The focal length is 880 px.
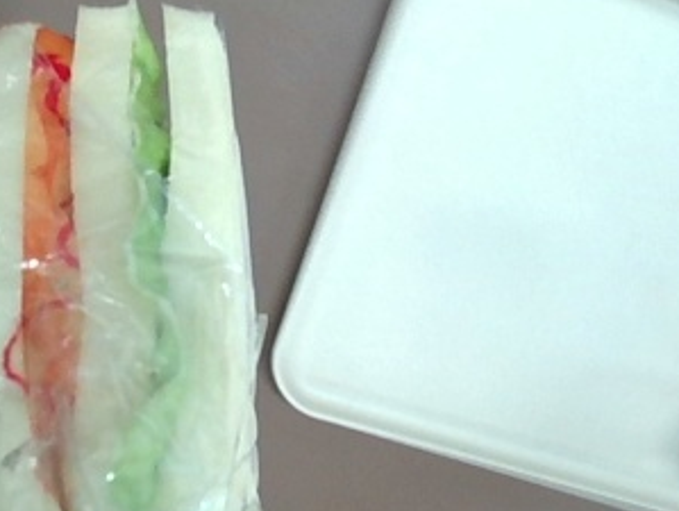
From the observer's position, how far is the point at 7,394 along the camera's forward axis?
0.376 ft

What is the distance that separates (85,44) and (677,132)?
1.303ft

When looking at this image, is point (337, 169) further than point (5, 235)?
Yes

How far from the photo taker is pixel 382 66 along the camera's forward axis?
442mm

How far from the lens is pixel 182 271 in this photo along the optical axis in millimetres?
123

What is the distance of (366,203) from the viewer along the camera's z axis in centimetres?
45.8

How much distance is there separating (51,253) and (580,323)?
16.11 inches

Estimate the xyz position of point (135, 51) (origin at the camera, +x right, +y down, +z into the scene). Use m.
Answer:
(-0.033, -0.033, 0.140)

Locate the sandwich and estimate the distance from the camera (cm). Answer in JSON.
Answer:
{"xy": [98, 384], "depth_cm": 11.6}

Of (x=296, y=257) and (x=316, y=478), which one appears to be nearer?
(x=296, y=257)

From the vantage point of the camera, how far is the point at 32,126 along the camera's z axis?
0.427ft

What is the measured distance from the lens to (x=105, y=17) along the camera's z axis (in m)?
0.143

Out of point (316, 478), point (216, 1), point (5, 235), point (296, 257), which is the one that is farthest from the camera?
point (316, 478)

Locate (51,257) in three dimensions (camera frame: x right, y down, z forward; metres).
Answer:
(-0.041, 0.000, 0.121)

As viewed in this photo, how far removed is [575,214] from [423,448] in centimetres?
15.2

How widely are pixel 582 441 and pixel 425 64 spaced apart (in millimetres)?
230

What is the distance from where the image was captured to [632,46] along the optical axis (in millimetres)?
457

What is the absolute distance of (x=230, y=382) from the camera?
12.1cm
